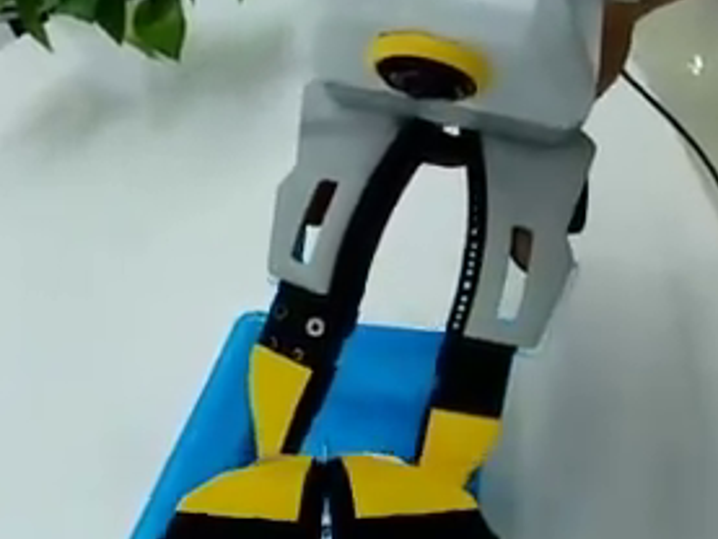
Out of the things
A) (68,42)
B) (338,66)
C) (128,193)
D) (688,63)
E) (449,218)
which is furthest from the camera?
(688,63)

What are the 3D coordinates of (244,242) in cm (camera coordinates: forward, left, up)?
(39.1, 8.2, 1.9)

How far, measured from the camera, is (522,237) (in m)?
0.155

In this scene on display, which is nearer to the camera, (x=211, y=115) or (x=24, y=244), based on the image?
(x=24, y=244)

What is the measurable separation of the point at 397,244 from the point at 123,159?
0.977 ft

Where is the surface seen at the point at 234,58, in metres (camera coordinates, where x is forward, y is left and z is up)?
(0.682, 0.166, 0.282)

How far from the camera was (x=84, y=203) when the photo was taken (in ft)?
1.448

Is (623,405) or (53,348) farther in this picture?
(53,348)

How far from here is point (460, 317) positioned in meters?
0.157

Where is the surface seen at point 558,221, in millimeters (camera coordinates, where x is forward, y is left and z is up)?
(149, -57, 13)

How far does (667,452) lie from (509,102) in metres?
0.221

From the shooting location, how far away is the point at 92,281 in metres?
0.366

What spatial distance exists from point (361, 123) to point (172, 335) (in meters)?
0.218

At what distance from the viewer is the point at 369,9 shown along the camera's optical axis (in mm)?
98

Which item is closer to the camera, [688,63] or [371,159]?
[371,159]

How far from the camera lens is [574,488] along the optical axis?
0.236m

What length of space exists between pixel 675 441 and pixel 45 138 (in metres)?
0.660

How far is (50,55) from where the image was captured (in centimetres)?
81.2

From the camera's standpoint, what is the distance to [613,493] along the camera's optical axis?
0.754ft

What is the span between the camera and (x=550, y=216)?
0.491 ft

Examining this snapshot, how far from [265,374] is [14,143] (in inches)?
22.58

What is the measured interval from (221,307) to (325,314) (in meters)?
0.193

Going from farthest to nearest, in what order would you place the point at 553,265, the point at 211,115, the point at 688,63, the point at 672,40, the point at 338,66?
the point at 672,40, the point at 688,63, the point at 211,115, the point at 553,265, the point at 338,66
